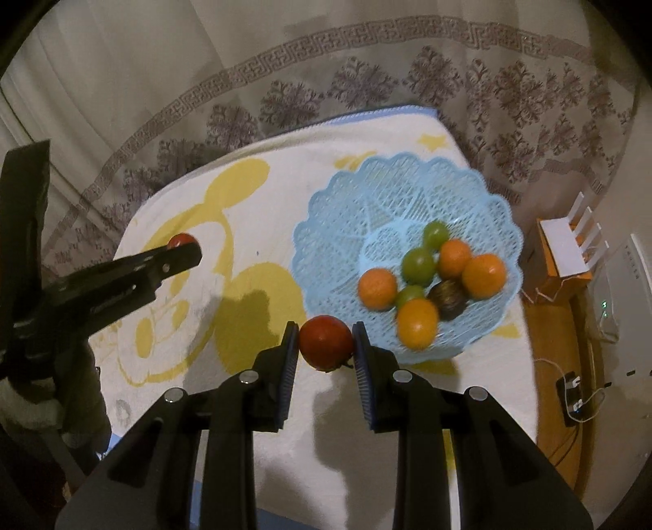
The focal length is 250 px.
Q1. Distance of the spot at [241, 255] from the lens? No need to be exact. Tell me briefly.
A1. 34 centimetres, roughly.

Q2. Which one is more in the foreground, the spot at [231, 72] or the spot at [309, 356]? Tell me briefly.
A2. Closer: the spot at [309, 356]

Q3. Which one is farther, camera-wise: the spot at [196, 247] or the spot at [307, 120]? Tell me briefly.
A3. Probably the spot at [307, 120].

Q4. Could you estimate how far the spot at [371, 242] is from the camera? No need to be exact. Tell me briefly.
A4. Roughly 27 centimetres from the viewpoint.

